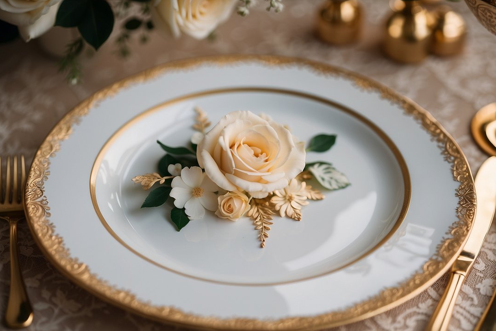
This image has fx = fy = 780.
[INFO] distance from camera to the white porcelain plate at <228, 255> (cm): 48.0
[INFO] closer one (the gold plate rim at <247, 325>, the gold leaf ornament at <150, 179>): gold plate rim
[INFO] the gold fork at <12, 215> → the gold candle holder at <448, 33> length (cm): 37.8
